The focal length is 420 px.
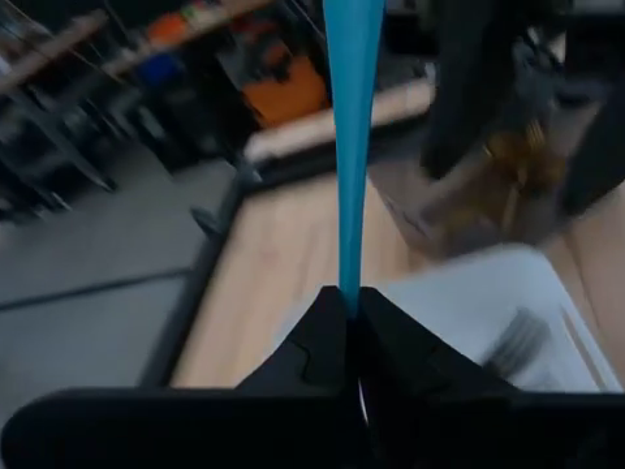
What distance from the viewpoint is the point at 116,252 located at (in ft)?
8.576

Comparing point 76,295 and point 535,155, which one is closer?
point 535,155

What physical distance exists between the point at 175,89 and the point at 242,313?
8.606 feet

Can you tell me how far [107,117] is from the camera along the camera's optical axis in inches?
148.82

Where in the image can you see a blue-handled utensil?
(352, 143)

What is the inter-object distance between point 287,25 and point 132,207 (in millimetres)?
1624

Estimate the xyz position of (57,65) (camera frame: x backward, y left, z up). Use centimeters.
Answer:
(-329.4, 198.5, 131.4)

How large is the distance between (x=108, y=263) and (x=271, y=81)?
1.460 m

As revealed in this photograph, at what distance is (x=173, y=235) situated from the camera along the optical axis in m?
2.467

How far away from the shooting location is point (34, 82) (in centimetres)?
320.0

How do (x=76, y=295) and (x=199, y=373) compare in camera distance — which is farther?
(x=76, y=295)

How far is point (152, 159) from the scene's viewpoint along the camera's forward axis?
3.486 m

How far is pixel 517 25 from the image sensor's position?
151 mm

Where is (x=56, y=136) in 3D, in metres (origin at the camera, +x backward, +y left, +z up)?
(-3.174, 1.922, 0.738)

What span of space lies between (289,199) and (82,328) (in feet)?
6.674

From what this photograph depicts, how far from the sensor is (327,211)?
52.6 centimetres

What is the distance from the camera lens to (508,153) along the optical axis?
0.438 meters

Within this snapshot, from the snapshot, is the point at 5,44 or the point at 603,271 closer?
the point at 603,271
